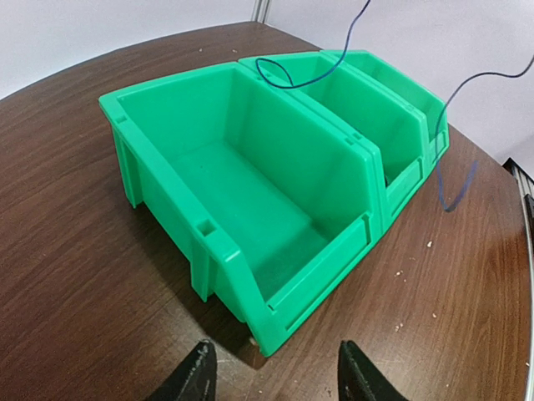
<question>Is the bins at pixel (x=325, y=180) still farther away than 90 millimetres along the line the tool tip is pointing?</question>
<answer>yes</answer>
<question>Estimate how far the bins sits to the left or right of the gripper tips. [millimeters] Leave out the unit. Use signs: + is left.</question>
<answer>-35</answer>
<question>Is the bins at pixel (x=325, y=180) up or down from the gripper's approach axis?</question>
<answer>up</answer>
